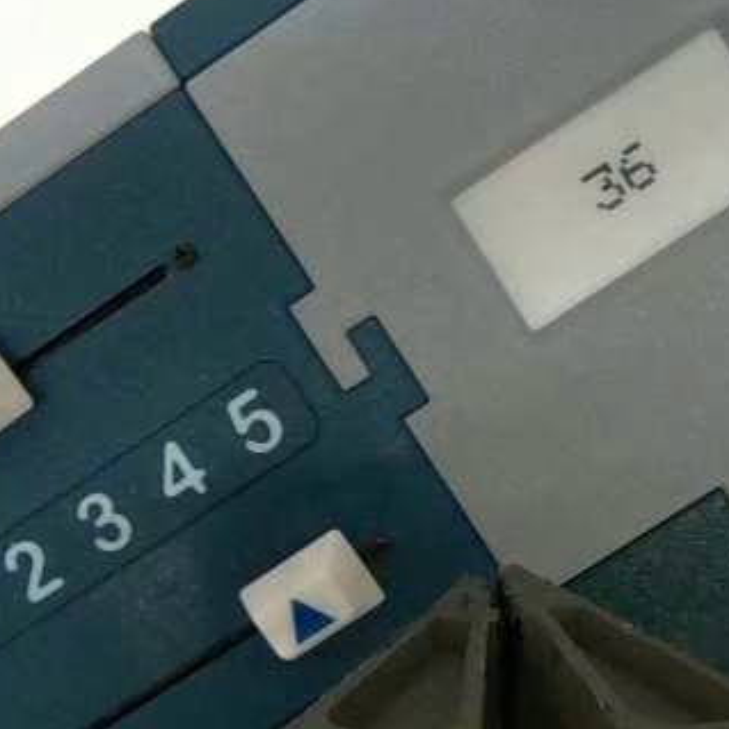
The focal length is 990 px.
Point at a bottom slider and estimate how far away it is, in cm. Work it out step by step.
Pixel: (311, 593)
Endpoints: (258, 632), (363, 562)
Apparent span = √((363 − 258)² + (632 − 562)²) = 126 px
Real span ≈ 1.9 cm
Distance = focal length × real span / apparent span = 990 × 1.9 / 126 = 14.9 cm
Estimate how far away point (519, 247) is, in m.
0.16
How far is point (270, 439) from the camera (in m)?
0.16
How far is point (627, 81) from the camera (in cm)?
15.3
